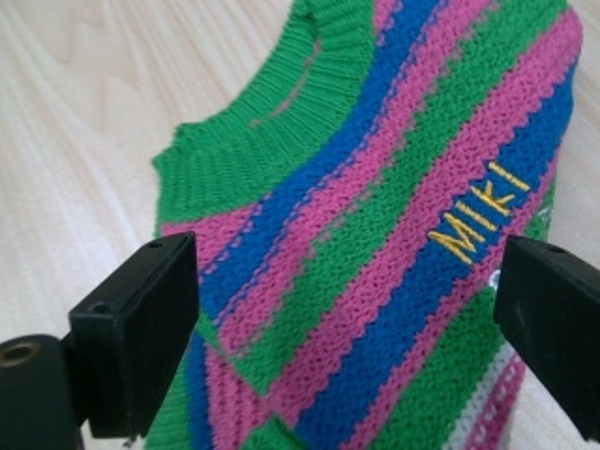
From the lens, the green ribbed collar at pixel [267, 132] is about 0.151 meters away.
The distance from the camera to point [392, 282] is 0.129 meters.
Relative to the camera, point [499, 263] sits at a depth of 0.114 meters.
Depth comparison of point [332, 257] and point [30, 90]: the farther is point [30, 90].
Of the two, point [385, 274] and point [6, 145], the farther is point [6, 145].
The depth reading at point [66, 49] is 0.189 meters.
